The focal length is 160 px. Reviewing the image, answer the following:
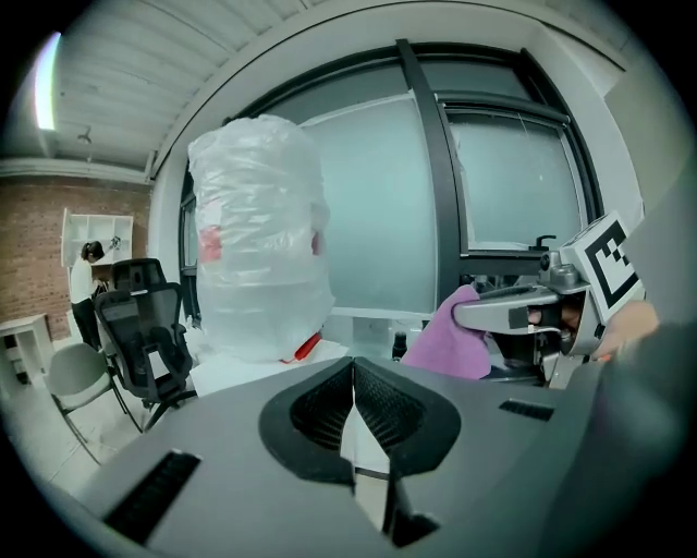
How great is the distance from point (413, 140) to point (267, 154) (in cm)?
78.7

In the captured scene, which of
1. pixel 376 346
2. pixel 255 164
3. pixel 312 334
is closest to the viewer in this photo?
pixel 255 164

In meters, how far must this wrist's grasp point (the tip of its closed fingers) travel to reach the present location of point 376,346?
1.241

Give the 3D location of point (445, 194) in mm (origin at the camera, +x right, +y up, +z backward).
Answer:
(379, 335, -561)

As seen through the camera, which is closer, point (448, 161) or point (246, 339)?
point (246, 339)

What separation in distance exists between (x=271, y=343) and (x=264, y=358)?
4.8cm

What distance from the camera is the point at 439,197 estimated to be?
0.573 meters

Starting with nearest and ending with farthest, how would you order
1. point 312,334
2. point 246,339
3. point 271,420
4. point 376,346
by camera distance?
1. point 271,420
2. point 246,339
3. point 312,334
4. point 376,346

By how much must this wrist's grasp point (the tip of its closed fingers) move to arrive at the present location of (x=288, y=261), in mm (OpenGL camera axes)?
(-102, 80, -128)

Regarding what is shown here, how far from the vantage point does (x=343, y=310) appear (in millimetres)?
870

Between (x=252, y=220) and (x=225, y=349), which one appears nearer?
(x=252, y=220)

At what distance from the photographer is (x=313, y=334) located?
1.036 ft

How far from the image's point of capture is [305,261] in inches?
10.50

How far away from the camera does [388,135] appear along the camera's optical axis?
67.4 cm

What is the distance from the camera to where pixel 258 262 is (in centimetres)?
21.5

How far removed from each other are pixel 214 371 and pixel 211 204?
31.6cm

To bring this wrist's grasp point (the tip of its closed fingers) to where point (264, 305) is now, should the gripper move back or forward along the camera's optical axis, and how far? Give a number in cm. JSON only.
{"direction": "forward", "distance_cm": 11.4}

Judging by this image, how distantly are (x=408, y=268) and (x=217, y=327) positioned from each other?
71.6cm

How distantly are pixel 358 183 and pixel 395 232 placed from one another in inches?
12.51

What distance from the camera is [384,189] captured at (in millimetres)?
721

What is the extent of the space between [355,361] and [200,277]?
11.15 inches

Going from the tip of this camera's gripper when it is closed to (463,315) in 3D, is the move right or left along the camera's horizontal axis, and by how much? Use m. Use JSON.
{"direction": "right", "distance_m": 0.105}

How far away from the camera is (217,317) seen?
8.80 inches

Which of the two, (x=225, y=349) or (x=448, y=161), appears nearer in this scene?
(x=225, y=349)

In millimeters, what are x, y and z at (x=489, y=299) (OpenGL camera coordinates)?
(137, -20, -134)

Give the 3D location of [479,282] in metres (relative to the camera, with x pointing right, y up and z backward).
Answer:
(0.543, -0.018, -0.591)

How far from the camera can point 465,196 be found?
0.561 metres
